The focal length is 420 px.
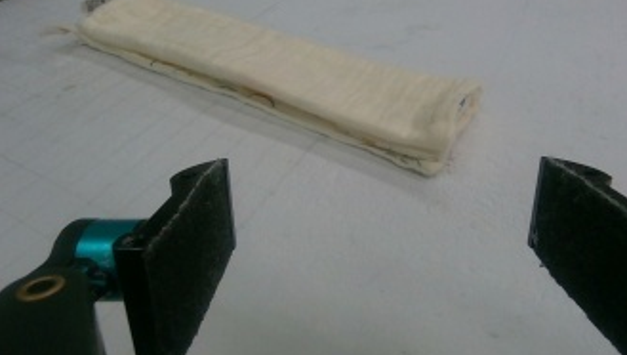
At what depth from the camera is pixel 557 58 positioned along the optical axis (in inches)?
11.23

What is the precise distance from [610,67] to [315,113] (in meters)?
0.213

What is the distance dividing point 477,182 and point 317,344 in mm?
113

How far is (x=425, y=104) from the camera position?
0.227 m

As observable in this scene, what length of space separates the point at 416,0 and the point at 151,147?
10.45 inches

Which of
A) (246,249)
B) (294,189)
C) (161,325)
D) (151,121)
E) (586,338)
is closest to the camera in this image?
(161,325)

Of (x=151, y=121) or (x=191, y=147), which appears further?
(x=151, y=121)

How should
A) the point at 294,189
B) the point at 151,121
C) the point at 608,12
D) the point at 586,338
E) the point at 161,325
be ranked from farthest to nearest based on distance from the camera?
1. the point at 608,12
2. the point at 151,121
3. the point at 294,189
4. the point at 586,338
5. the point at 161,325

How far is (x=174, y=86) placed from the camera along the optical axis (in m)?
0.288

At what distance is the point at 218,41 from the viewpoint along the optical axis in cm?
28.6

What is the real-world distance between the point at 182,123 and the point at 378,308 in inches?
6.51

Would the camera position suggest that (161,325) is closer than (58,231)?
Yes

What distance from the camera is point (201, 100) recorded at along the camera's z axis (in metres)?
0.275

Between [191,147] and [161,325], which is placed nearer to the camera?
[161,325]

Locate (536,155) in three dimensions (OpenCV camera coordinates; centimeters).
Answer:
(12.1, -1.2, 21.7)

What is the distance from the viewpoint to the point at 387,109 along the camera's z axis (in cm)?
22.8

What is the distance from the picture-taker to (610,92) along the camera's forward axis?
0.252m

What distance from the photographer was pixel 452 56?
295 mm

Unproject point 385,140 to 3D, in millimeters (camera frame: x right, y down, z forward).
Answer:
(38, -20, 215)

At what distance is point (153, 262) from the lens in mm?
68

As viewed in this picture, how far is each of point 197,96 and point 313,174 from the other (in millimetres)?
110

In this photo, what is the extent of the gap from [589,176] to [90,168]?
234 millimetres

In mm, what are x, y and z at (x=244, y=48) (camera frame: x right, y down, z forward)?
(-45, -85, 275)
